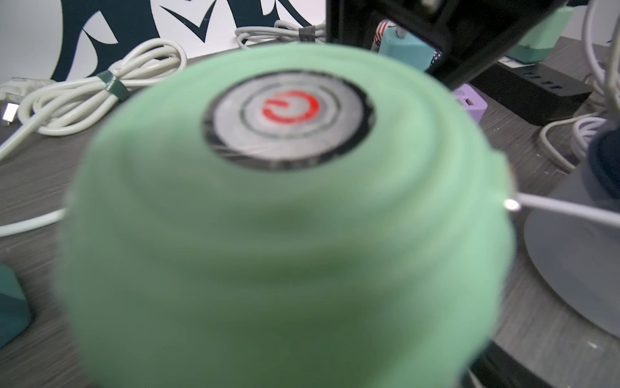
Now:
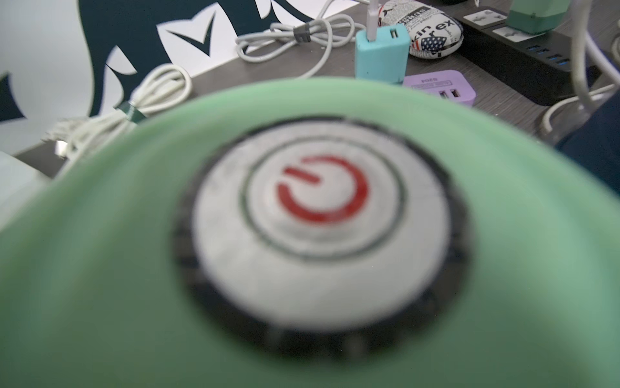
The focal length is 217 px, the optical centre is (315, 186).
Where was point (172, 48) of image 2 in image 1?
[163, 26]
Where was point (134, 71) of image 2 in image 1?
[114, 41]
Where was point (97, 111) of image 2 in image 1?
[63, 76]
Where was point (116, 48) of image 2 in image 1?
[98, 14]
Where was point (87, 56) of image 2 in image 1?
[60, 15]
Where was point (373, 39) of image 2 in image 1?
[403, 37]
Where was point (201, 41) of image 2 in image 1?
[198, 25]
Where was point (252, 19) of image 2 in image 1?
[254, 13]
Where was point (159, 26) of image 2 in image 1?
[153, 1]
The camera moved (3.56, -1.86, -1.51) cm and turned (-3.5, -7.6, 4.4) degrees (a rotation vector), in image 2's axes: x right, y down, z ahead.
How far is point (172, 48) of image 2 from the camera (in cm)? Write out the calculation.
Same point in image 1: (163, 26)
Lens distortion: small, but non-square pixels can throw off triangulation
Depth ≈ 37.5 cm
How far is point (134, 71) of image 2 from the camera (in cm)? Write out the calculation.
Same point in image 1: (114, 41)
Lens distortion: small, but non-square pixels can throw off triangulation
Depth ≈ 36.4 cm
